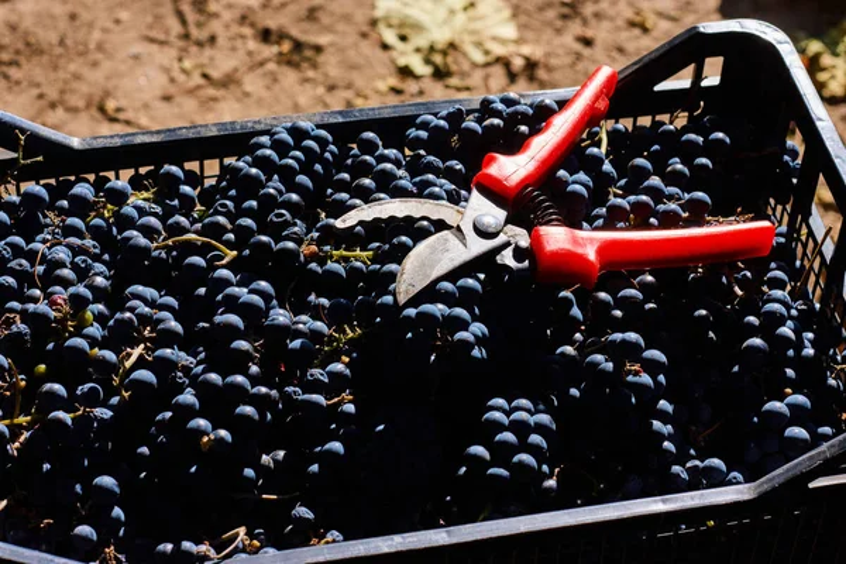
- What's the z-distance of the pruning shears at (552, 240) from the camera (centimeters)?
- about 71.5 centimeters
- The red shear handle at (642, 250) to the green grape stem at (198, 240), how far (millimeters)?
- about 206 millimeters
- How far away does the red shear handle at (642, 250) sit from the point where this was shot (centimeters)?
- about 73.4 centimeters
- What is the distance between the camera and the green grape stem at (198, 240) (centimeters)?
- about 74.2 centimeters
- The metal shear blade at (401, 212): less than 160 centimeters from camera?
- yep
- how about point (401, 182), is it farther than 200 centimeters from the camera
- nope
